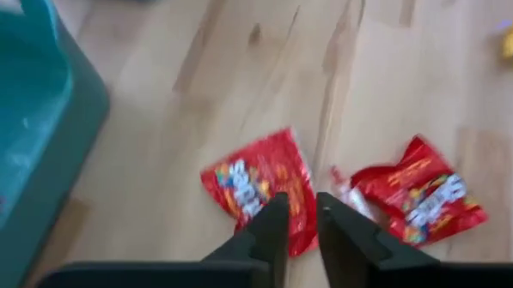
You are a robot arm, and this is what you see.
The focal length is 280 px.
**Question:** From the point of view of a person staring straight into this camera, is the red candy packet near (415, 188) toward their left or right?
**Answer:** left

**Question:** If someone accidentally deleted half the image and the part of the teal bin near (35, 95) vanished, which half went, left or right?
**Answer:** left

